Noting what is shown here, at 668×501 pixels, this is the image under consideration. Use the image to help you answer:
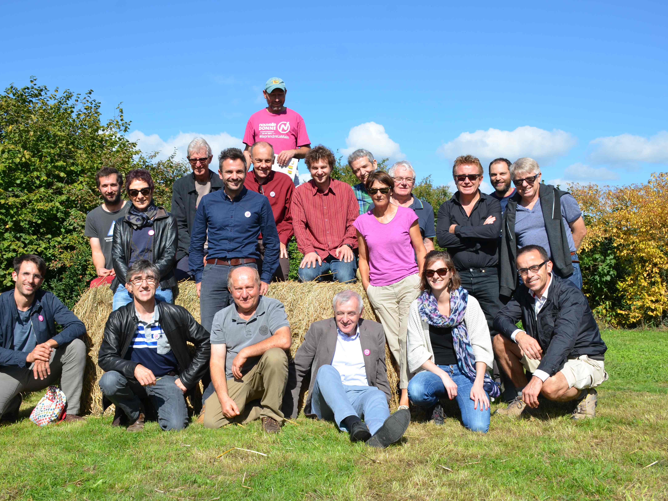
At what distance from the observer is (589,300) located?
13637 mm

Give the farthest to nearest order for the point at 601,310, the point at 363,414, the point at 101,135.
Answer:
the point at 101,135
the point at 601,310
the point at 363,414

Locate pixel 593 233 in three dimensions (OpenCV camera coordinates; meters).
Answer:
(6.35, -0.42, 13.07)

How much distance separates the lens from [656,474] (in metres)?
3.66

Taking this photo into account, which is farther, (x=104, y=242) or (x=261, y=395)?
(x=104, y=242)

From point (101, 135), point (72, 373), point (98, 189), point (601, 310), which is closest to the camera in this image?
point (72, 373)

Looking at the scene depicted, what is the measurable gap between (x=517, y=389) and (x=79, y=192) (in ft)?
30.1

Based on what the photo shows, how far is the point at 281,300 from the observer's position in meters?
5.93

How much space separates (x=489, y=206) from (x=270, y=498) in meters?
3.98

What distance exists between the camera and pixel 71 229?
34.6 ft

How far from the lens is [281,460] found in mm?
4032

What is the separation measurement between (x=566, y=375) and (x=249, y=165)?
506 cm

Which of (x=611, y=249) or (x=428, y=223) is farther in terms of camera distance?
(x=611, y=249)

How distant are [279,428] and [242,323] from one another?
1047mm

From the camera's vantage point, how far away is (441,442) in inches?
173

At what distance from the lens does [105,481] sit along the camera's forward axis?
371 cm

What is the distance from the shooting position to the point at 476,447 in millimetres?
4273

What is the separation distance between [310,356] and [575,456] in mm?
2468

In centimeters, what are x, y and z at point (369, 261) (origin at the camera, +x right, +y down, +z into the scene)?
(39, 12, 579)

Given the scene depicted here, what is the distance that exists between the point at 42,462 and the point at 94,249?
9.18 ft

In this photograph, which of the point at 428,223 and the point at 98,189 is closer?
the point at 428,223

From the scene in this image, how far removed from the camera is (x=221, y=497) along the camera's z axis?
11.3ft

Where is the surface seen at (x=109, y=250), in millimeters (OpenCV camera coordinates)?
(-2685, -1, 6211)
